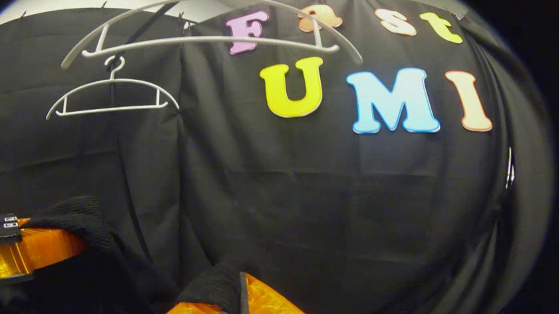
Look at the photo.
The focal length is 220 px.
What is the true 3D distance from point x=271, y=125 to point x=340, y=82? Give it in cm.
roughly 37.8 centimeters
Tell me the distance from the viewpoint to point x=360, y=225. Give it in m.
roughly 0.743 meters
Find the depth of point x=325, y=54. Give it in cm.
roughly 86.9 centimeters
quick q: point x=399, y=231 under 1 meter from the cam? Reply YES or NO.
YES
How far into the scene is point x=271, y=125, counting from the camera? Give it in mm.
roughly 955 millimeters
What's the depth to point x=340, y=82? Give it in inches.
roughly 33.0 inches
